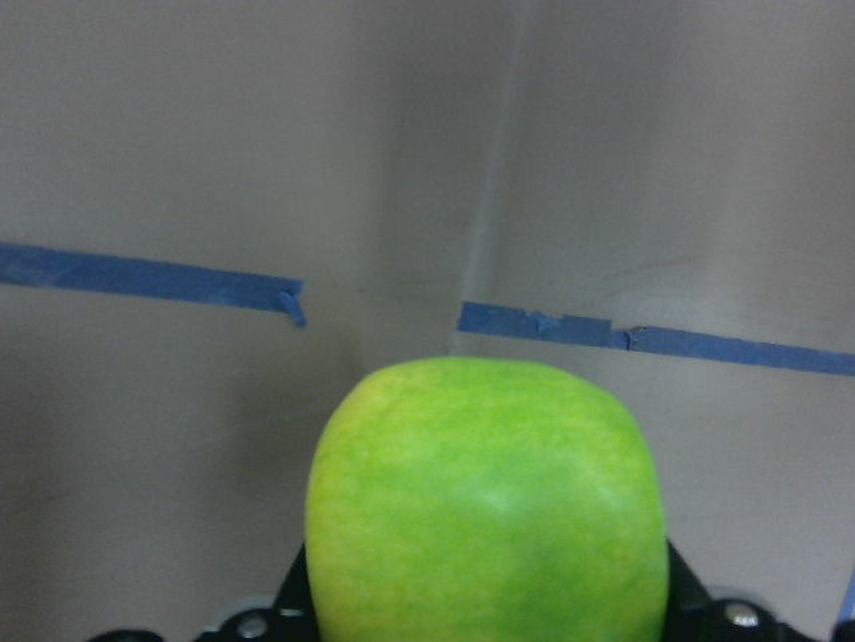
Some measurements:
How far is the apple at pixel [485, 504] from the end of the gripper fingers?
3.9 cm

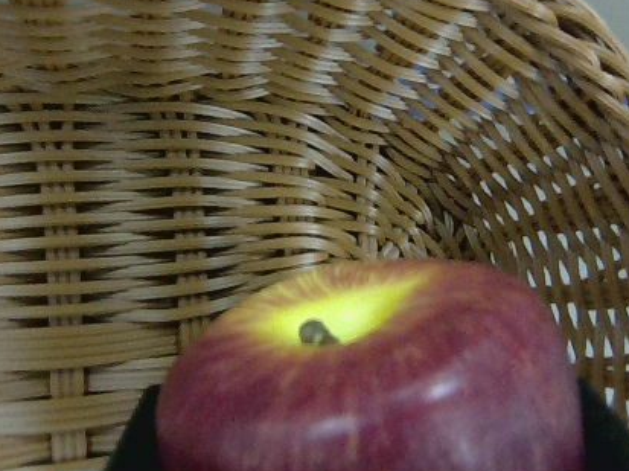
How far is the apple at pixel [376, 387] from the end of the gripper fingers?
4.5 cm

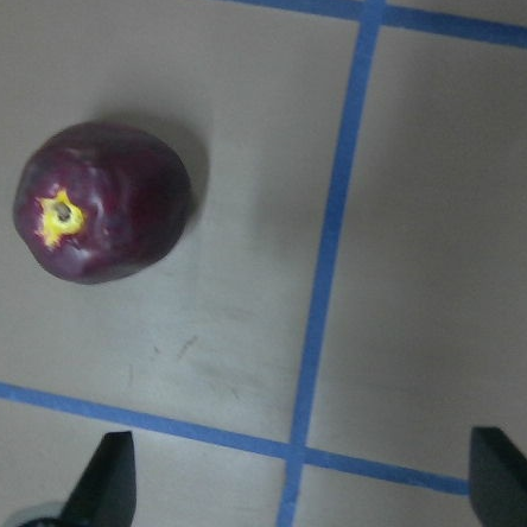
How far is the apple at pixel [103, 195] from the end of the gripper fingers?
12.6 cm

